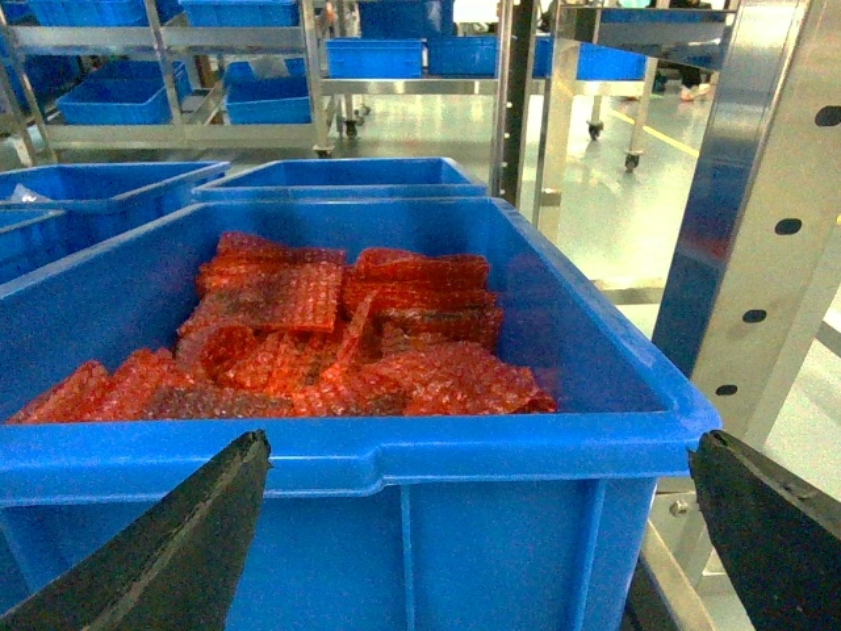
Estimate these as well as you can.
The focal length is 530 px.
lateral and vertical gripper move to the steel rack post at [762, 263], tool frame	15.4 cm to the right / 3.3 cm down
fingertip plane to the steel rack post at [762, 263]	16.7 cm
